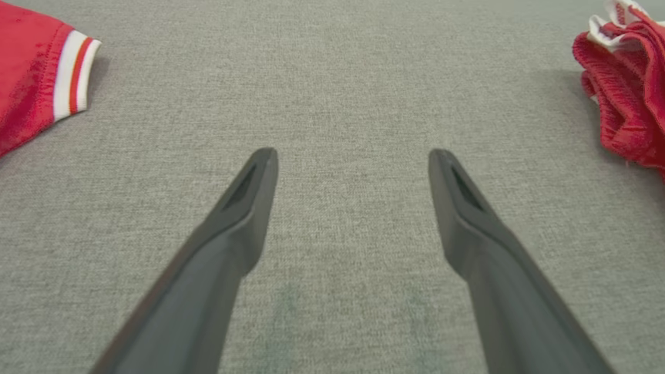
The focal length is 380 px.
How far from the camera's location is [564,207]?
178 millimetres

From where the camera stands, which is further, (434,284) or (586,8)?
(586,8)

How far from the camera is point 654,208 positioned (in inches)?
7.09

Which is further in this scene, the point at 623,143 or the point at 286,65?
the point at 286,65

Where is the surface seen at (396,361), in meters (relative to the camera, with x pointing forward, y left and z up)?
(0.136, -0.022, -0.060)

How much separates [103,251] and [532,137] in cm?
21.7

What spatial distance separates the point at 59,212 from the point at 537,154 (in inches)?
9.08

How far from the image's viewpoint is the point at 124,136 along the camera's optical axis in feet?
0.62

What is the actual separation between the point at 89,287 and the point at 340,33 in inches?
8.60

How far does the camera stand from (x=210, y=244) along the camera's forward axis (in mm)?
76

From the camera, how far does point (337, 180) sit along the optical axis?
17.9cm

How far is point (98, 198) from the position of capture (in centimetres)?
16.6

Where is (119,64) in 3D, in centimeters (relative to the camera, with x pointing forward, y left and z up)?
(22.6, 13.2, 7.6)

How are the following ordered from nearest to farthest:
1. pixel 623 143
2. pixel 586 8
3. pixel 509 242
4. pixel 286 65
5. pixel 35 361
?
pixel 509 242 → pixel 35 361 → pixel 623 143 → pixel 286 65 → pixel 586 8

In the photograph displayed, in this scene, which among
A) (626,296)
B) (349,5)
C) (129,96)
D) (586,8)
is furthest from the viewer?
(586,8)

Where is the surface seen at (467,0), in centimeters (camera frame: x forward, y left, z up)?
(34.3, -13.3, 18.3)

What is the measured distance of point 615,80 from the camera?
0.20 meters

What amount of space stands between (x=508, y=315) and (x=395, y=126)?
150mm

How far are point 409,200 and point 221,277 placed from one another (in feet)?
0.38

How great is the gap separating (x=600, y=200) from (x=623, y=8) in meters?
0.11

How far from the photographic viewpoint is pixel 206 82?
8.58 inches

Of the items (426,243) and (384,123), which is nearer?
(426,243)

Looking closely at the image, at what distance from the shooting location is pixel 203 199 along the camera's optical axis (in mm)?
168
